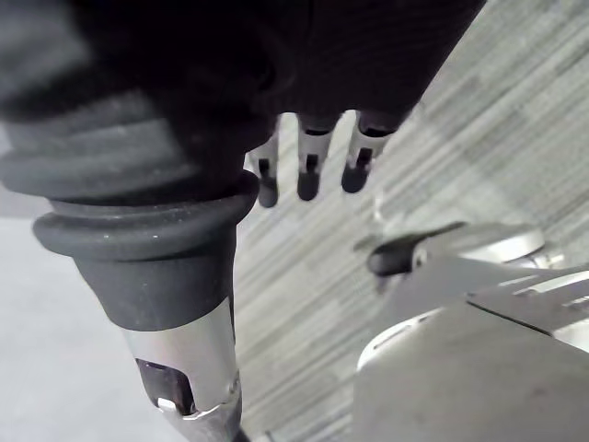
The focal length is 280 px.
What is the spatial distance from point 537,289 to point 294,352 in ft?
1.768

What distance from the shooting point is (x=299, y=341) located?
612 millimetres

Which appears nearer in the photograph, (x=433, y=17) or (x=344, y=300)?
(x=433, y=17)

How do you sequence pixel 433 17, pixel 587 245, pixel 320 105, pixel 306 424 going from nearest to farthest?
pixel 433 17 → pixel 320 105 → pixel 587 245 → pixel 306 424

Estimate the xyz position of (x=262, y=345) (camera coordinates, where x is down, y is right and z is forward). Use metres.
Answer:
(0.265, -0.055, 0.644)

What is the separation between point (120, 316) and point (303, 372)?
2.049ft

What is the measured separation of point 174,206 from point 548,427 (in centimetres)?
12.9

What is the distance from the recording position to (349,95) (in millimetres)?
73

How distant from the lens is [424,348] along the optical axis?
0.134m

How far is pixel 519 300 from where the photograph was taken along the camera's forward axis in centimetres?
14.3

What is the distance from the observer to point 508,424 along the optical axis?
0.299 ft

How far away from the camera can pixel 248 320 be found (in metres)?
0.656

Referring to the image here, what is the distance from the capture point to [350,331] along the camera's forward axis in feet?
1.875

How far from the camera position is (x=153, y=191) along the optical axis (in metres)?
0.048

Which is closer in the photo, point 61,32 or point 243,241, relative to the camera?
point 61,32

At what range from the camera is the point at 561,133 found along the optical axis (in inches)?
17.57

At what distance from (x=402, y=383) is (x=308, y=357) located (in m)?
0.532

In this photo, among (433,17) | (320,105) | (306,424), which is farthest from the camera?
(306,424)

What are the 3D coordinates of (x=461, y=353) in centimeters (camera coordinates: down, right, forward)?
(5.1, 7.4, 11.7)

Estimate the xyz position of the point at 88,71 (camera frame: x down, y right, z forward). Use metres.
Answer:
(-0.020, -0.025, 0.035)

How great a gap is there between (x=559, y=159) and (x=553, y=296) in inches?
18.42

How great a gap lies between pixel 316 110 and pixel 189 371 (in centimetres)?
7.7

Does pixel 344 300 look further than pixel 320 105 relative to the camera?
Yes
